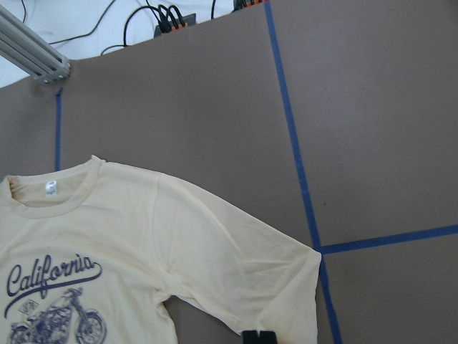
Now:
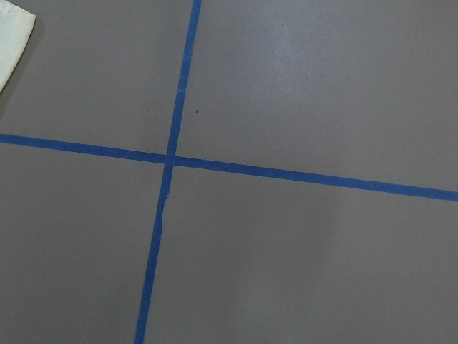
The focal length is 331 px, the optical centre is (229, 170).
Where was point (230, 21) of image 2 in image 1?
[322, 124]
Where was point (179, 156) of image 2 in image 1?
[323, 246]
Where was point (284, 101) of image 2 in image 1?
[394, 171]
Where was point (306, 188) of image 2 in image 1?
[448, 239]
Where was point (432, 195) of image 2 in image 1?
out of view
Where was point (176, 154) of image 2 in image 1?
[321, 244]
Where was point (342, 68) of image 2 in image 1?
[432, 127]
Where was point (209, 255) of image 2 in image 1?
[386, 325]
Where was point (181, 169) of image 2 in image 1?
[328, 256]
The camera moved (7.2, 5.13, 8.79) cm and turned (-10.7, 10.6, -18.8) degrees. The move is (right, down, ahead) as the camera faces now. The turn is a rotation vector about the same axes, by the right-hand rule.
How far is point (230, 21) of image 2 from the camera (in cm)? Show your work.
In image 1: (322, 124)
Lens distortion: small
Without the rotation = (322, 124) rotated by (10.7, -10.6, 18.8) degrees = (281, 86)
Parallax in y = 86 - 21 = 65 px
Pixels from centre = 86 - 170 = -84 px
Depth = (focal length * move down - pixels from centre * move ahead) / parallax = (331 * 5.13 - (-84) * 8.79) / 65 = (1698.03 - (-738.36)) / 65 = 2436.39 / 65 = 37.5 cm
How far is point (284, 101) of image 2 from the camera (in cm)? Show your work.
In image 1: (394, 171)
Lens distortion: small
Without the rotation = (394, 171) rotated by (10.7, -10.6, 18.8) degrees = (326, 152)
Parallax in y = 152 - 101 = 51 px
Pixels from centre = 152 - 170 = -18 px
Depth = (focal length * move down - pixels from centre * move ahead) / parallax = (331 * 5.13 - (-18) * 8.79) / 51 = (1698.03 - (-158.22)) / 51 = 1856.25 / 51 = 36.4 cm
